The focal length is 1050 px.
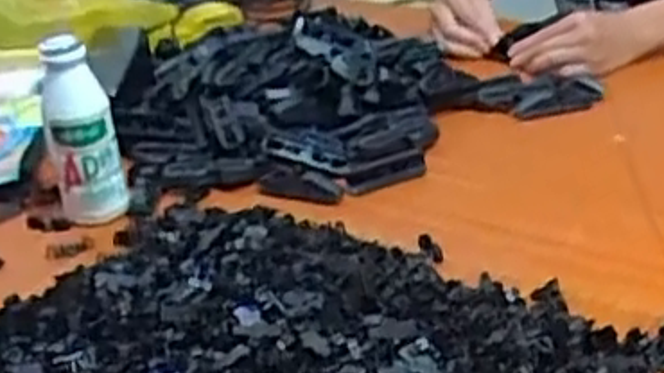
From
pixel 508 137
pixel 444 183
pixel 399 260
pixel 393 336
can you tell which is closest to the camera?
pixel 393 336

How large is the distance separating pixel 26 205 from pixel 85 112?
12.2cm

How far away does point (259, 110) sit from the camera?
0.95 meters

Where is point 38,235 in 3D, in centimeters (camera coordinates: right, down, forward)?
(-23.0, 3.9, 83.5)

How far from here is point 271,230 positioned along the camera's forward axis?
703mm

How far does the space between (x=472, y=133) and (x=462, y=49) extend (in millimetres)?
179

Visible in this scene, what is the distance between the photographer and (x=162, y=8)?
1.23 meters

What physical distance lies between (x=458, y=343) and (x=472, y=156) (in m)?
0.38

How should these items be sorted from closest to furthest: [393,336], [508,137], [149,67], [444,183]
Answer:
[393,336], [444,183], [508,137], [149,67]

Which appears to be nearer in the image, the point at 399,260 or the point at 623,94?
the point at 399,260

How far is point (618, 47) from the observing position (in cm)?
108.7

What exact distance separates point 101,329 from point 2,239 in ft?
0.84

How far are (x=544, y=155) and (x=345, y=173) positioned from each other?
17.9 centimetres

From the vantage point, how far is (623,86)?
1.04m

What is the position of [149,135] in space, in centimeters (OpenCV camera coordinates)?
(-16.2, -4.5, 94.4)

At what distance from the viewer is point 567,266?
2.380ft

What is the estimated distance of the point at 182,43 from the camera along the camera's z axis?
1.20 m

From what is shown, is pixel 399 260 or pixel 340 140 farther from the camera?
pixel 340 140

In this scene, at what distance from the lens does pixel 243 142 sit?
90.9cm

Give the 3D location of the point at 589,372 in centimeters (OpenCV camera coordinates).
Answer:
(14.1, 10.2, 57.3)

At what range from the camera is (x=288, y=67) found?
0.98 meters

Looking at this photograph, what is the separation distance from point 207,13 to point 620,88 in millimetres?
485

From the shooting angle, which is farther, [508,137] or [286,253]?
[508,137]
